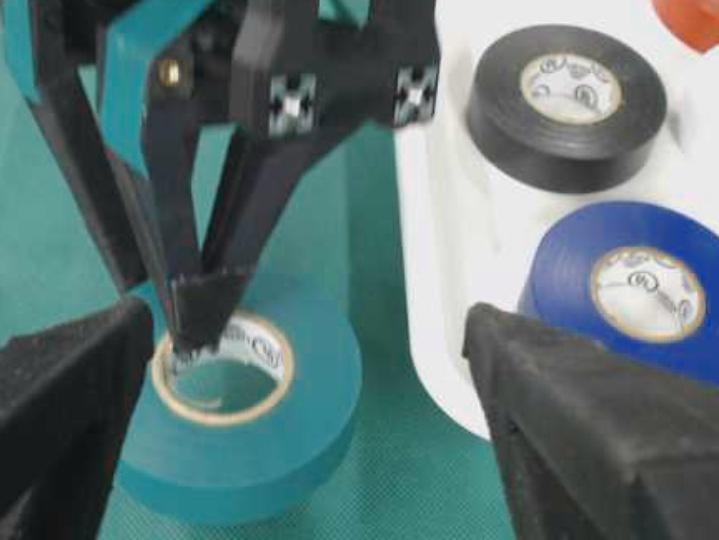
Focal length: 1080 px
Q1. Who's farther from the camera here, the spot at (538, 184) or the spot at (248, 214)?
A1. spot at (538, 184)

Q2. The spot at (413, 47) or the spot at (508, 365), farther from camera?
A2. spot at (413, 47)

Q3. In this picture, how far from the camera is the spot at (285, 404), in mm? Leave out the unit.
A3. 246

Q4. What's the 3D distance the spot at (322, 382) to the spot at (538, 184), in mm? Leave out the unit.
A4. 165

Q5. how far the spot at (248, 214) from the spot at (99, 200)
[mm] Leave out the unit.
A5. 47

